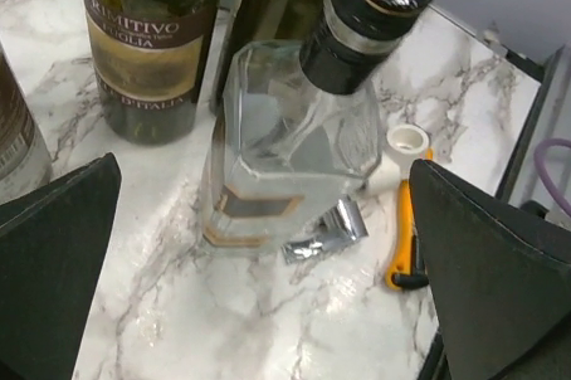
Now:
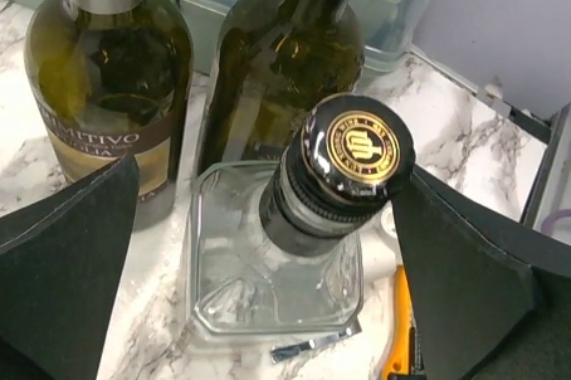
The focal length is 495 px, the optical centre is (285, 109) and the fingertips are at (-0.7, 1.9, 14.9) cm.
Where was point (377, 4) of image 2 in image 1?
out of view
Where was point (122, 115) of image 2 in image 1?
[163, 5]
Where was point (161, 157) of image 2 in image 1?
[193, 58]
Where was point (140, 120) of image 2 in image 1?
[178, 12]
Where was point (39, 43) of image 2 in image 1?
out of view
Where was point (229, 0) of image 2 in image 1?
out of view
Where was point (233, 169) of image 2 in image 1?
[265, 46]
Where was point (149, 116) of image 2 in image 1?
[186, 9]
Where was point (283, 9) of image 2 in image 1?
out of view
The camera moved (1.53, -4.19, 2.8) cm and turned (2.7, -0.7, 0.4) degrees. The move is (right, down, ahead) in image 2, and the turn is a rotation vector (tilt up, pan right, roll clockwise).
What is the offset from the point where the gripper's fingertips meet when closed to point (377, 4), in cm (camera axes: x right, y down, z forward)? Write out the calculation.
Match in image 1: out of view, so can't triangulate
Depth ≈ 33.1 cm
Right of the camera = (x - centre x) × depth / focal length = (377 - 285) × 33.1 / 495 = 6.2 cm
Down from the camera = (y - centre y) × depth / focal length = (4 - 109) × 33.1 / 495 = -7.0 cm
From the fingertips = (right, down, depth) - fingertips = (6.2, -7.0, 33.1) - (-0.7, 1.9, 14.9) = (6.9, -8.9, 18.2) cm
Between the fingers? no
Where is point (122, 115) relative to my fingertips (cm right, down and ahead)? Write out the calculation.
Match in image 1: (163, 5)
Lens distortion: small
Without the rotation = (163, 5) rotated by (-2.7, 0.7, -0.4) degrees = (170, 30)
Disparity in y = 30 - 115 = -85 px
Pixels from centre = 30 - 109 = -79 px
Depth = (focal length × move down - pixels from centre × move ahead) / disparity = (495 × (-4.19) - (-79) × 2.8) / (-85) = (-2074.05 - (-221.2)) / (-85) = -1852.85 / (-85) = 21.8 cm
Right of the camera = (x - centre x) × depth / focal length = (122 - 285) × 21.8 / 495 = -7.2 cm
Down from the camera = (y - centre y) × depth / focal length = (115 - 109) × 21.8 / 495 = 0.3 cm
From the fingertips = (right, down, depth) - fingertips = (-7.2, 0.3, 21.8) - (-0.7, 1.9, 14.9) = (-6.5, -1.6, 6.9) cm
Between the fingers? no
